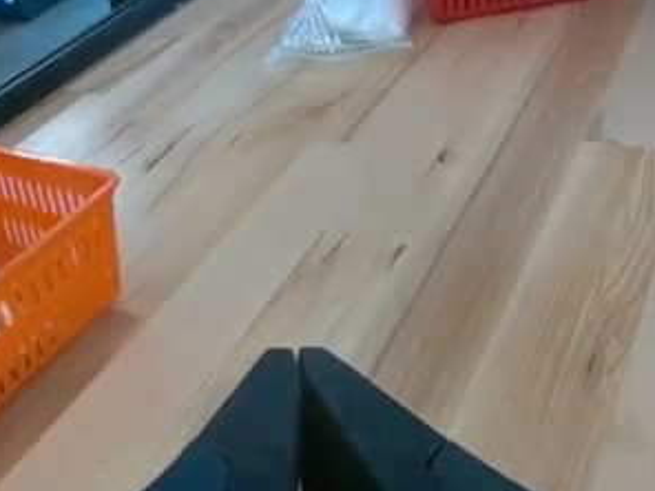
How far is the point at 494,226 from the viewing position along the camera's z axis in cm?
31.5

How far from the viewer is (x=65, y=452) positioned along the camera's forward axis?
0.246m

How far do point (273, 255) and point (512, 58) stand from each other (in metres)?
0.211

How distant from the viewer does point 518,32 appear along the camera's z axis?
46.4cm

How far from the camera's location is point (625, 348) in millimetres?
254

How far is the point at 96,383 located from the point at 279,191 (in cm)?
13.8

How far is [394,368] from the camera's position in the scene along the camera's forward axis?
10.22 inches

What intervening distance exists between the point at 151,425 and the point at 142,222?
13.3 centimetres

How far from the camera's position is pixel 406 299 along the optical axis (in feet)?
0.942

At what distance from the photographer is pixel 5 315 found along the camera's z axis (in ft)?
0.825

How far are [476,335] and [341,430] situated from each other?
19.8 centimetres

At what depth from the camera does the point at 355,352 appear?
10.54 inches

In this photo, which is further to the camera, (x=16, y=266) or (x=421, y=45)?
(x=421, y=45)

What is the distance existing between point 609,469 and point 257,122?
27.3 centimetres

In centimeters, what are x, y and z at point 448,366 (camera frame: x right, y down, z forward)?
(4.1, 4.2, 25.8)

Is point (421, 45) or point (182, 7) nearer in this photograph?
point (421, 45)

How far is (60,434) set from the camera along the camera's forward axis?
25.3 centimetres

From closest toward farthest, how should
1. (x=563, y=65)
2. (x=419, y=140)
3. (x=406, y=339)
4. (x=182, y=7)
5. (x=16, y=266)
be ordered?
(x=16, y=266) → (x=406, y=339) → (x=419, y=140) → (x=563, y=65) → (x=182, y=7)

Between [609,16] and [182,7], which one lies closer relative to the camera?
[609,16]

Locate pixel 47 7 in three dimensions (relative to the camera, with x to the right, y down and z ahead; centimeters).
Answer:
(-144.1, -122.5, 352.7)

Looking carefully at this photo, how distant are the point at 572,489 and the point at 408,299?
9.5 centimetres

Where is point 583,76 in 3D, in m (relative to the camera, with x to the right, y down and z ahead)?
(0.137, -0.092, 0.407)

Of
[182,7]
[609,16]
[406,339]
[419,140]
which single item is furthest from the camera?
[182,7]
